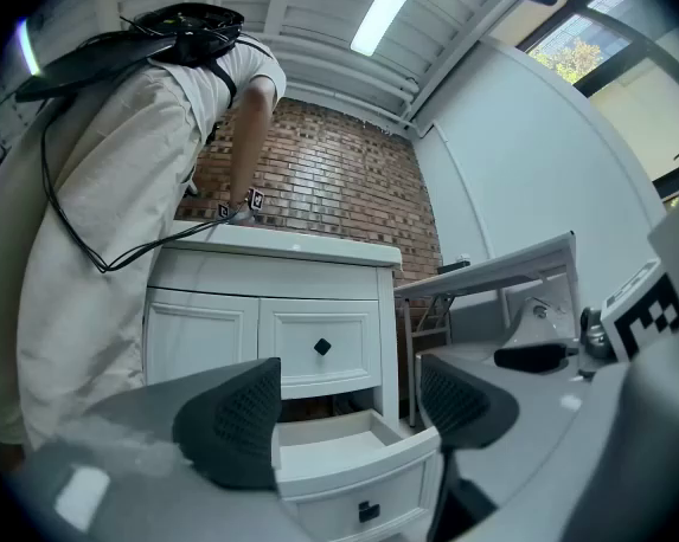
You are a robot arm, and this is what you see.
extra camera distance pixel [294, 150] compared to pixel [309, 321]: 26.5in
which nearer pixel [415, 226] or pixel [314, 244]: pixel [314, 244]
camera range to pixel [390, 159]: 53.1in
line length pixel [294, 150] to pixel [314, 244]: 41.0in
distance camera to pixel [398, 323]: 39.1in
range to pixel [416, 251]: 45.5in
